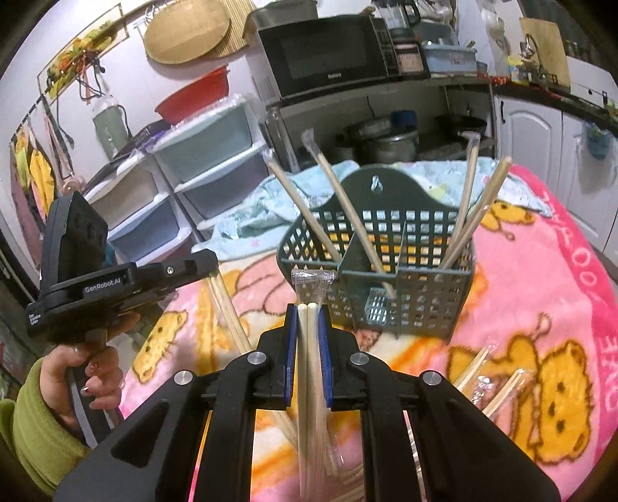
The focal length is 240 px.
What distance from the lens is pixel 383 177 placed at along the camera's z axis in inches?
7.97

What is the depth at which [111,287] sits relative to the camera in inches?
4.17

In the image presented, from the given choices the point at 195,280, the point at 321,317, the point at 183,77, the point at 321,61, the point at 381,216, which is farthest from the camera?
the point at 183,77

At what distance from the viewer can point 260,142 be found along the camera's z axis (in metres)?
0.693

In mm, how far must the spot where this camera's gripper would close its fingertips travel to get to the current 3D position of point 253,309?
227

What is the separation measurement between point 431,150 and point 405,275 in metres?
1.040

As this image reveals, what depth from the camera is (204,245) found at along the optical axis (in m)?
0.512

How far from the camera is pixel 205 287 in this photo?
0.417 m

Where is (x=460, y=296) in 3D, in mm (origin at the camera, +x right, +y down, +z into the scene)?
(126, 35, 163)

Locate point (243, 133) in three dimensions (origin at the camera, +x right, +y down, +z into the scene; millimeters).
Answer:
(-198, -375, 652)

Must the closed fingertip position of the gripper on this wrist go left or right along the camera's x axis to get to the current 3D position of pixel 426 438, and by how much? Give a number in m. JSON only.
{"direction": "right", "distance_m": 0.034}

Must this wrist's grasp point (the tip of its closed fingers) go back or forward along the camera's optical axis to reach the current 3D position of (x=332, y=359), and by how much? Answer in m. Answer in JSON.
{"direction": "back", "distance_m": 0.050}

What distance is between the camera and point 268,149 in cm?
73.2

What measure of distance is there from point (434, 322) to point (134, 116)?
3.925 feet

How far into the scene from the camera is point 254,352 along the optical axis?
8.1cm

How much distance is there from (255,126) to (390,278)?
688 millimetres

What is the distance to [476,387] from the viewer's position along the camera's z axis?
0.157m

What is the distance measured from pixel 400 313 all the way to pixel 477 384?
114 mm

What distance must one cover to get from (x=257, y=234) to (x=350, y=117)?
86.9cm

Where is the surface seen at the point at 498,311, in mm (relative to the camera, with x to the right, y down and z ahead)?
(222, 67, 202)

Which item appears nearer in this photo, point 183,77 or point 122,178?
point 122,178

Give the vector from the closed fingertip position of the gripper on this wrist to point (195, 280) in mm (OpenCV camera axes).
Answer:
(-88, -16, 42)

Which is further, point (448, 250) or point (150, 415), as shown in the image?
point (448, 250)

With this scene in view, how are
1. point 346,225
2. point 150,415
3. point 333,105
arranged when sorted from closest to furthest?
point 150,415, point 346,225, point 333,105

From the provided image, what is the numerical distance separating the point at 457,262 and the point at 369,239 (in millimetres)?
92

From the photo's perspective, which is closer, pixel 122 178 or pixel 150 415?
pixel 150 415

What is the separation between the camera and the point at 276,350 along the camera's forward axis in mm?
84
